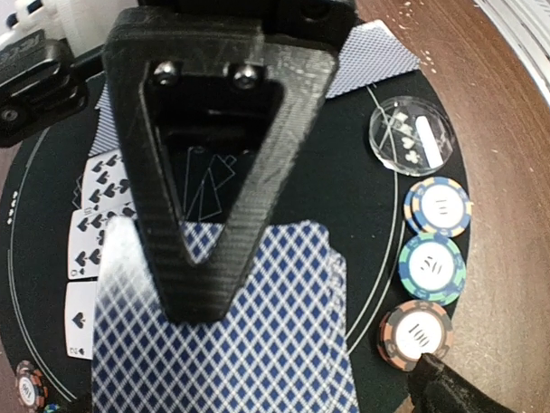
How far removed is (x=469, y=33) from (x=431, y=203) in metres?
0.198

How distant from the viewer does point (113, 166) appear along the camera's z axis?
237 millimetres

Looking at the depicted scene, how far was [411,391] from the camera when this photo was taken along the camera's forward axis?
3.41 inches

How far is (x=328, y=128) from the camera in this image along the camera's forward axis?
20.9cm

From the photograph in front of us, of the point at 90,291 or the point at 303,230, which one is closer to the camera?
the point at 303,230

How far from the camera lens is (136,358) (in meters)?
0.064

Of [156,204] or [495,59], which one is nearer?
[156,204]

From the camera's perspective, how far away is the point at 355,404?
65mm

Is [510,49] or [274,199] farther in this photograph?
[510,49]

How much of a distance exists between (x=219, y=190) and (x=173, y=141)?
4.31 inches

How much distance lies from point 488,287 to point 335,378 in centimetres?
14.7

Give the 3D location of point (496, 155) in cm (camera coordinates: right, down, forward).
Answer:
(16.1, -3.9, 18.0)

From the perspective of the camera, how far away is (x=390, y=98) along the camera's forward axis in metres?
0.203

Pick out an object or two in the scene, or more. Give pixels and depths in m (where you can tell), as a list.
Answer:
- clear round button [411,133]
- round black mat [365,226]: 0.180 m

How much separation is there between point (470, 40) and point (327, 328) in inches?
11.70

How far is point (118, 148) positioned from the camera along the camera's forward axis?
24.6 centimetres

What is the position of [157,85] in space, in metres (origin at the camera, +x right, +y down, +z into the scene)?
(-0.031, -0.032, 0.072)

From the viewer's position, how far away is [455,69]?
21.1 centimetres
